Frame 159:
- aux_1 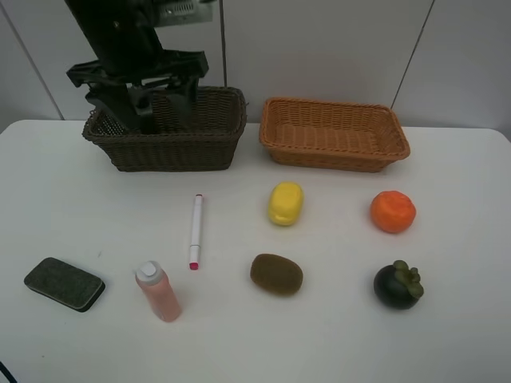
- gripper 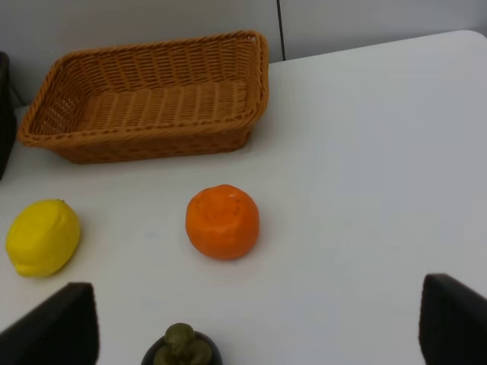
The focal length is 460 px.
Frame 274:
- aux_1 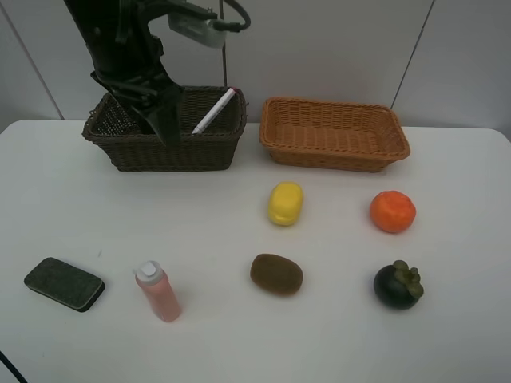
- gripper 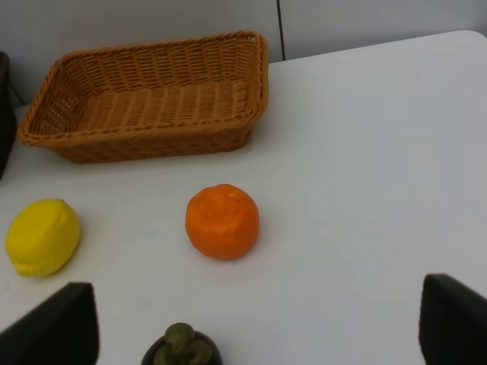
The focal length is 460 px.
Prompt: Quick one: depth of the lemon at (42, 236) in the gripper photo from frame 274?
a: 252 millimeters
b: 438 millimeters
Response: b

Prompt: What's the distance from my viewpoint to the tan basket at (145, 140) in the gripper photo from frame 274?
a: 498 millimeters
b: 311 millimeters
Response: a

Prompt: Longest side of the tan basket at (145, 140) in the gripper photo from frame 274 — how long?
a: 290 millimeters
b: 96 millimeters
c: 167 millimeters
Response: a

